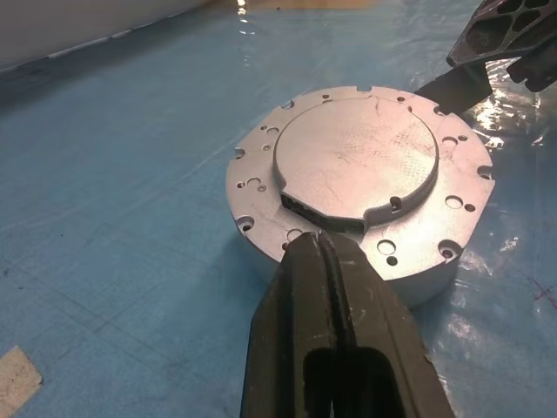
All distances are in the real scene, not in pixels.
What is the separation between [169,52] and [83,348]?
1.274 ft

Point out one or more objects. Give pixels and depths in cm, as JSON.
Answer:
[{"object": "lid", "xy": [357, 157], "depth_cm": 12.0}]

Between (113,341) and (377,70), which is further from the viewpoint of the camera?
(377,70)

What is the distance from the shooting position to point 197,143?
0.758 feet

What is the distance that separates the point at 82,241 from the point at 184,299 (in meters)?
0.073

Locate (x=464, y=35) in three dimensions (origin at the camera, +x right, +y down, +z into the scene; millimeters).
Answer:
(100, -98, 185)

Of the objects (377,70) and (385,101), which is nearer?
(385,101)

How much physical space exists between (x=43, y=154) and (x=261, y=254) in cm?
22.4

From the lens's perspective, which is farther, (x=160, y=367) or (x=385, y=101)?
(x=385, y=101)

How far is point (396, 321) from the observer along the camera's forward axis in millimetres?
63

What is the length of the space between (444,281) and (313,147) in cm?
6.5

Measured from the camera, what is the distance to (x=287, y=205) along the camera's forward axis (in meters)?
0.115

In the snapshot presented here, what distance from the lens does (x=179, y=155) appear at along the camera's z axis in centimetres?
22.1

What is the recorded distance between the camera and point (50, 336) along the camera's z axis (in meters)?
0.130

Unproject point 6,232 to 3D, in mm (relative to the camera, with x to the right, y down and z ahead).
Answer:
(-149, 10, 183)

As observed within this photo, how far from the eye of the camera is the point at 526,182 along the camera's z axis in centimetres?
16.6

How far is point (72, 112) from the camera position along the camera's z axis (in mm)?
303

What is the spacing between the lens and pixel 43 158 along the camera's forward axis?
0.800ft
